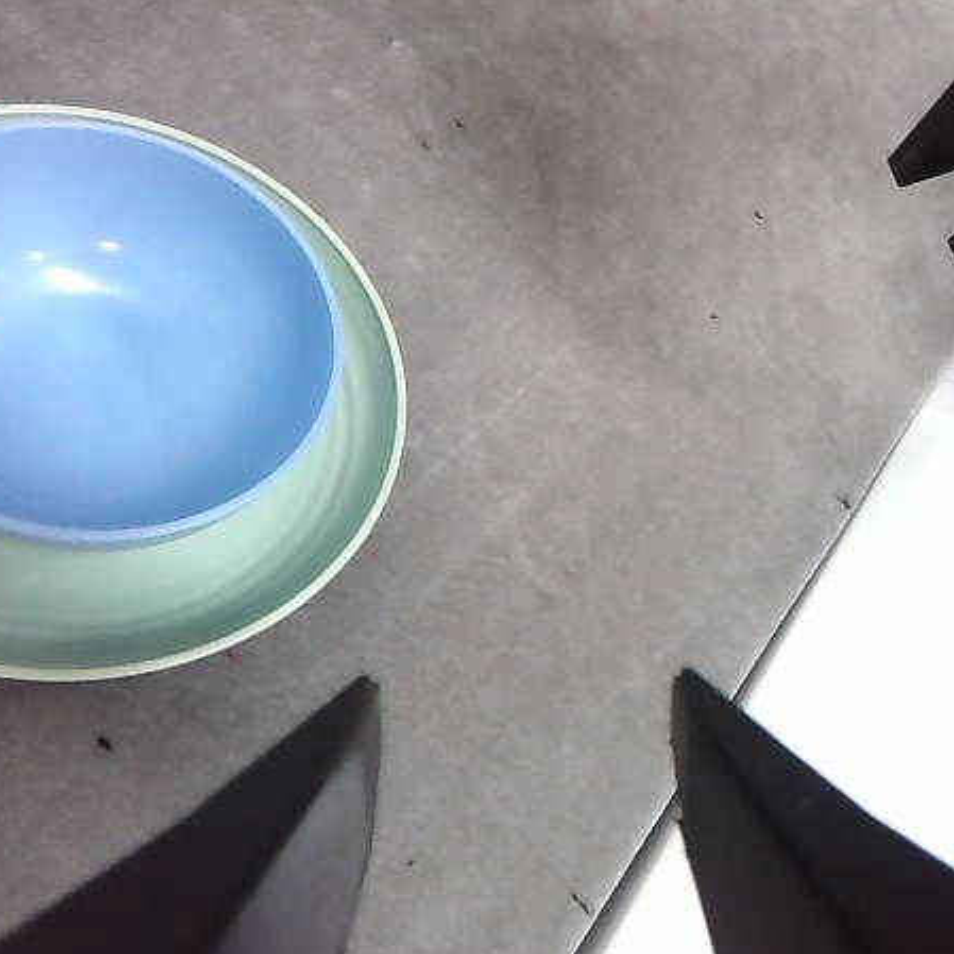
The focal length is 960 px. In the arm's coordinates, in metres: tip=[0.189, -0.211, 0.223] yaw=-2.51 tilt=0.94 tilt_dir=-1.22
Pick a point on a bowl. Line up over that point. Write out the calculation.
Bowl: at (92, 332)
Spot straight below the gripper: (300, 896)
Gap right in the picture ~ -0.090 m
Gap up in the picture ~ 0.165 m
Picture right, in the arm's axes = (cos(yaw), sin(yaw)) = (cos(-2.51), sin(-2.51)) = (-0.807, -0.590)
Picture up, in the arm's axes = (-sin(yaw), cos(yaw)) = (0.590, -0.807)
Move = gap right * picture right + gap up * picture up = -0.090 * (-0.807, -0.590) + 0.165 * (0.590, -0.807) = (0.170, -0.080) m
New position = tip + move = (0.189, -0.211) + (0.170, -0.080) = (0.359, -0.291) m
Length of the move = sqrt(0.170**2 + (-0.080)**2) = 0.188 m
Lined up to begin with (within 0.02 m)? 0.188 >= 0.02, so no
